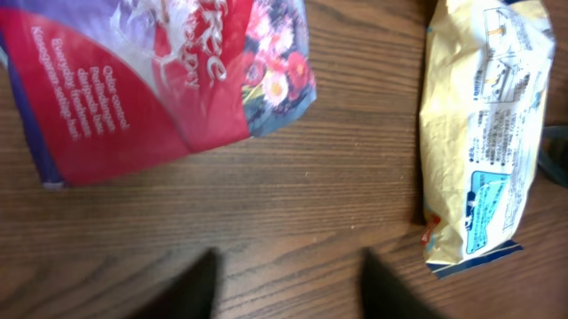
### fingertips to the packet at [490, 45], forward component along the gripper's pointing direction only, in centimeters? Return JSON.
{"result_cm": 13.3}

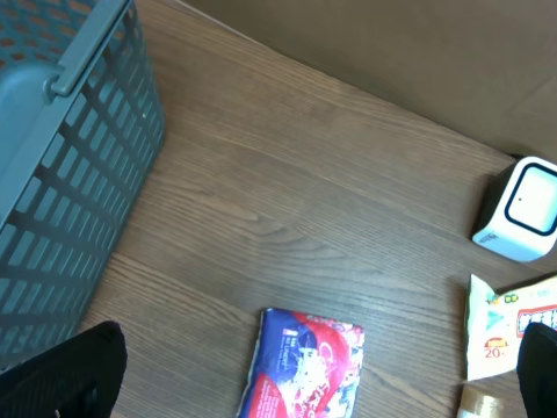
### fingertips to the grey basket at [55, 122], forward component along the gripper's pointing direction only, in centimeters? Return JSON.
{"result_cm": 17.9}

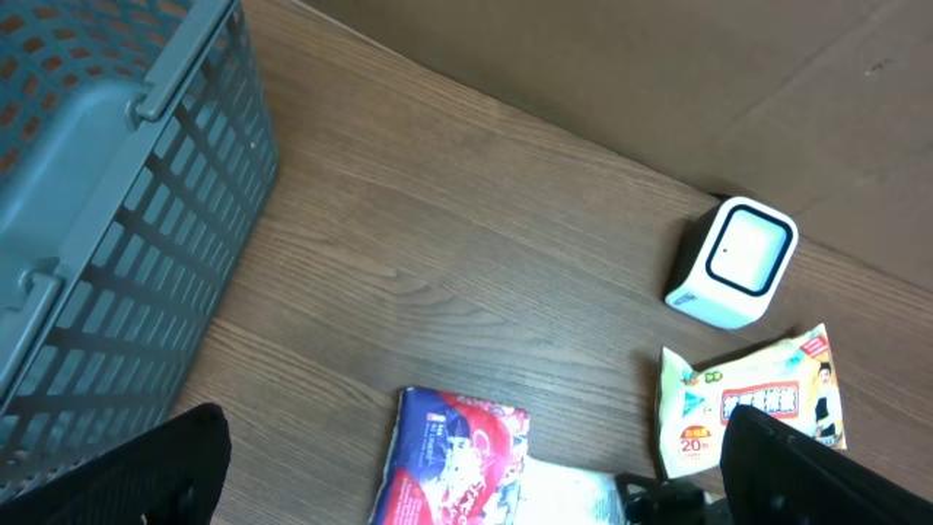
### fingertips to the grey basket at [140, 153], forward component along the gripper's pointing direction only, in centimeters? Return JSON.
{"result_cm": 17.9}

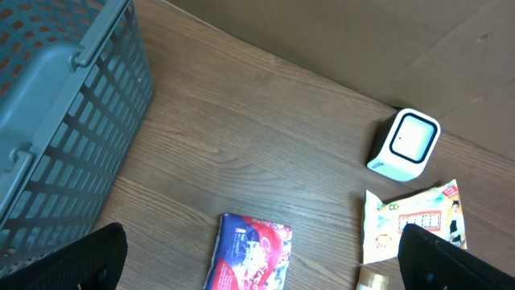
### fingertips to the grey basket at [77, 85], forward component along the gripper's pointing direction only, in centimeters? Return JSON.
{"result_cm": 17.9}

